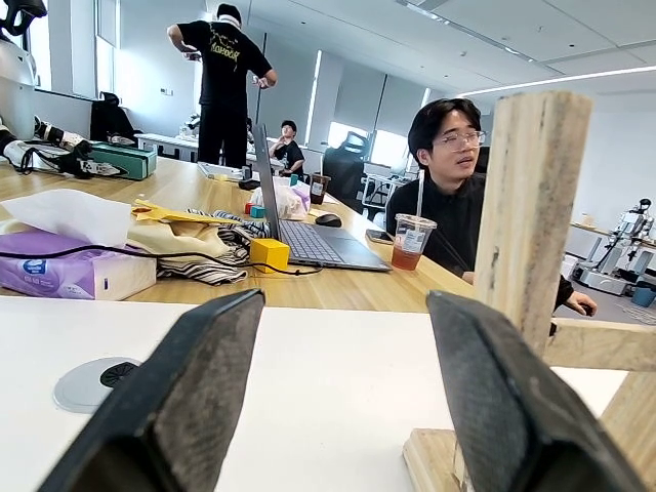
Comparing how far the spot at [364, 253] and the spot at [326, 316] are from the camera, the nearer is the spot at [326, 316].
The camera sees the spot at [237, 248] at a depth of 21.6 in.
The distance from the camera to the spot at [315, 233] is 32.5 in.
The camera's distance to the spot at [333, 299] comes out to 19.4 in.
